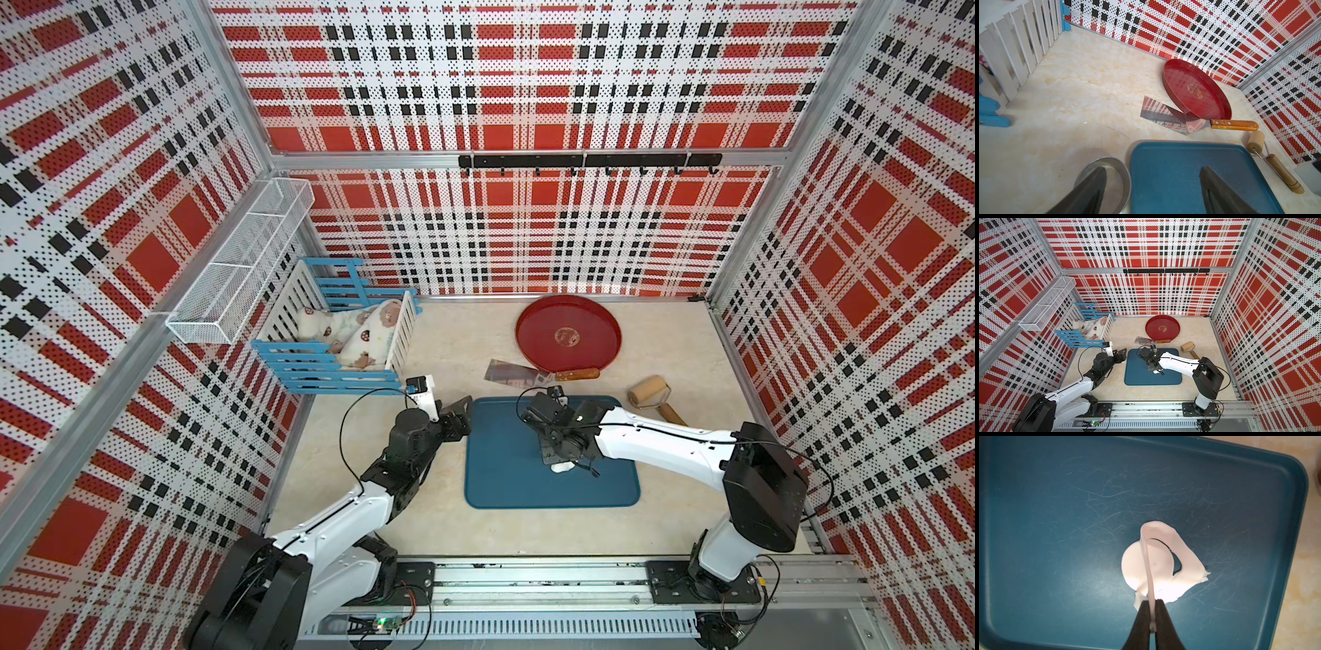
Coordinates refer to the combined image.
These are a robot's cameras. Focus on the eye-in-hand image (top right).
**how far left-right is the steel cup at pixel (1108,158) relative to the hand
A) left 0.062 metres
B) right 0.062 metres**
A)

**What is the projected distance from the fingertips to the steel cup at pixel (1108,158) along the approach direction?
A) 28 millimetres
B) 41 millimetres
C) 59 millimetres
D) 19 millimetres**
C)

